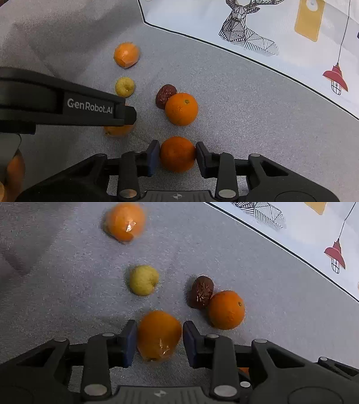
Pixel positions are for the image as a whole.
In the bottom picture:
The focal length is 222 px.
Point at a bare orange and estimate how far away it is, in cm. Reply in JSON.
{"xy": [226, 310], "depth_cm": 19.1}
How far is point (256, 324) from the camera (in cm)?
22.7
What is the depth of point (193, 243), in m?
0.250
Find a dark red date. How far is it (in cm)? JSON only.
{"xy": [200, 292], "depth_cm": 20.4}
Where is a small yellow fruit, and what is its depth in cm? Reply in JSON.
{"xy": [143, 280], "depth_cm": 18.7}
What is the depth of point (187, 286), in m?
0.220
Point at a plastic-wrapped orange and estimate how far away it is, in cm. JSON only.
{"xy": [158, 335], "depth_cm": 14.8}
